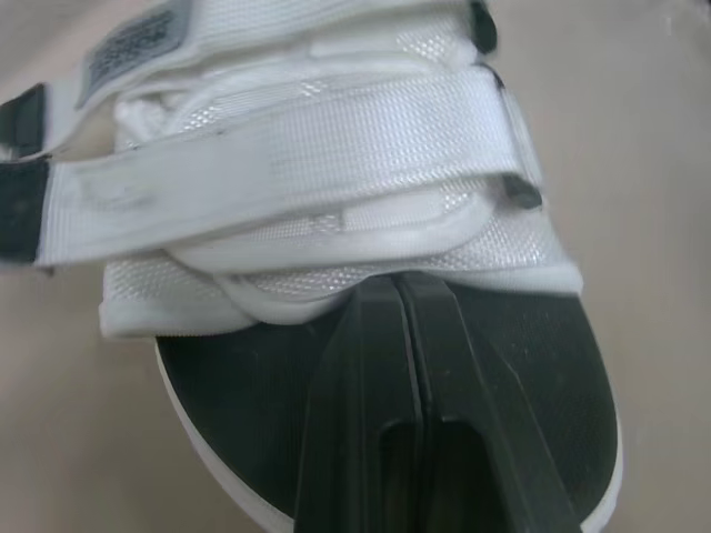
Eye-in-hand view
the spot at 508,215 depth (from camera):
0.10 metres
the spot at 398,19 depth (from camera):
0.10 metres
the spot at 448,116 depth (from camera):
0.09 metres
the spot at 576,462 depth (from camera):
0.09 metres
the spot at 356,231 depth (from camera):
0.09 metres
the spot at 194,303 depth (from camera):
0.10 metres
